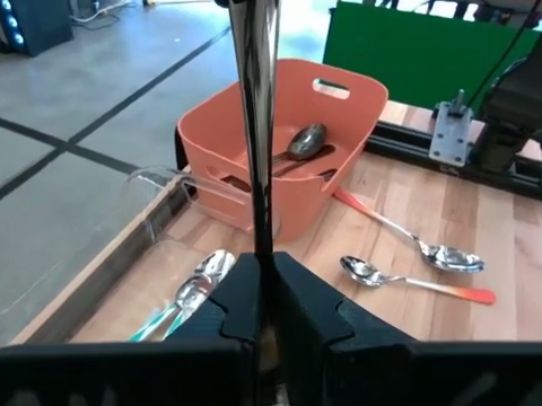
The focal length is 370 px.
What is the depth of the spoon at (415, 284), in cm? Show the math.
Physical size: about 16.5 cm
Opposite edges: (342, 267), (492, 303)
Size in pixels = sqrt((492 - 342)^2 + (303 - 267)^2) = 154 px
Distance = focal length * physical size / size in pixels = 370 * 16.5 / 154 = 39.6 cm
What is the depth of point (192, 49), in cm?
293.7
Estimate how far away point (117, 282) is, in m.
0.407
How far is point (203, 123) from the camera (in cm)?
47.6
